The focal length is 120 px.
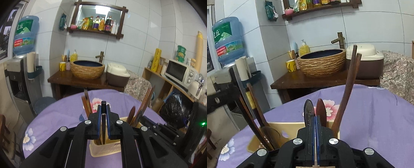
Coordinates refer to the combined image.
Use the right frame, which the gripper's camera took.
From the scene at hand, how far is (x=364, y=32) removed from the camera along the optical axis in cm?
89.5

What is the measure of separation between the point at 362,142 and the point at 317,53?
0.875 m

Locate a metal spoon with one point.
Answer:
[308, 111]

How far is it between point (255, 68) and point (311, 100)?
2.249ft

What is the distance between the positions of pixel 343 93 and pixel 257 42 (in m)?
0.766

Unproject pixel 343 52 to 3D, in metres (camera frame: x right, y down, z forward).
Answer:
(0.230, -0.225, 0.758)

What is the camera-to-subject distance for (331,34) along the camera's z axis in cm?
101.0

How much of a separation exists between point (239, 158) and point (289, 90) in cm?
67.2

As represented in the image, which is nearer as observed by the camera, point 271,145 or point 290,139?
point 271,145

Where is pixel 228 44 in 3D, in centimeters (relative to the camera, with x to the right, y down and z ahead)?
(-63.5, -31.2, 69.4)

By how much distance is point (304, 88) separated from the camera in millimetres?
1069

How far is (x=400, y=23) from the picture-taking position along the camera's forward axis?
2.347 feet

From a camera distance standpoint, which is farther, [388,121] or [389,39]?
[389,39]

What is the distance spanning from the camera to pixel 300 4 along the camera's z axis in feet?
2.912

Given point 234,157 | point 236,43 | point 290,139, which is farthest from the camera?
point 236,43

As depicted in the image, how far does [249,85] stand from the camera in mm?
190

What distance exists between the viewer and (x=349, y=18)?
89.1 centimetres

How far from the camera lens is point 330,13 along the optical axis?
3.022 feet
